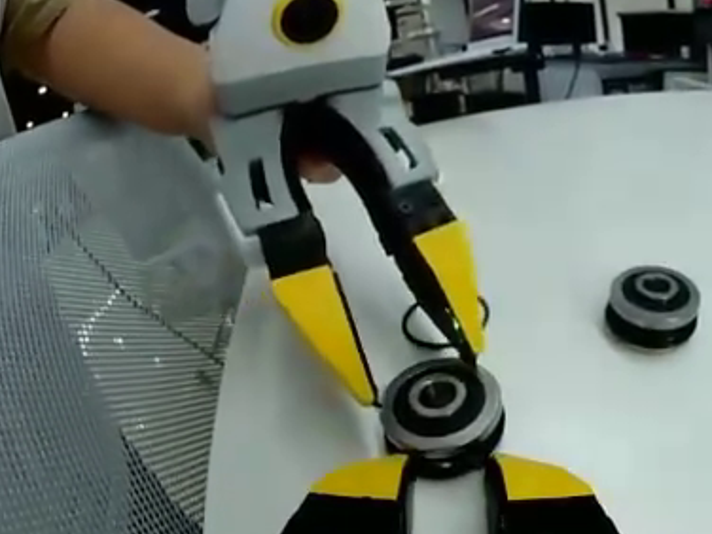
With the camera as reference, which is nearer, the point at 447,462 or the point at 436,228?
the point at 447,462

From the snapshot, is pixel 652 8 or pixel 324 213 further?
pixel 652 8

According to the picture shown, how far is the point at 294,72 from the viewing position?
0.480 ft

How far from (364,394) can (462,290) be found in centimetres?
4.8

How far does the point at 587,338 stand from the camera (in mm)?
146

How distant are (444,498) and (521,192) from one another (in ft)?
0.82

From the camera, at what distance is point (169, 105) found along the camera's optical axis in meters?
0.21

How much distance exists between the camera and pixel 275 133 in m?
0.15

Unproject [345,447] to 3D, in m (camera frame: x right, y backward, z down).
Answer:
(-0.006, -0.139, 0.067)

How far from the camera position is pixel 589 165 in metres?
0.32

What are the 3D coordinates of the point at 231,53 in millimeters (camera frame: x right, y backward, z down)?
(-51, -133, -79)

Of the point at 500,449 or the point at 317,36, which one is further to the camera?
the point at 317,36

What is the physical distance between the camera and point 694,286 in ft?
0.41

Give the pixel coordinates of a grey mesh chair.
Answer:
(12, 402)

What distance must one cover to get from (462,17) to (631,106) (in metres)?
4.28

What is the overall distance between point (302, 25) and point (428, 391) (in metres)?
0.14

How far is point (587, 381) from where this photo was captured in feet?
0.42

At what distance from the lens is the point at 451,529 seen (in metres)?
0.10
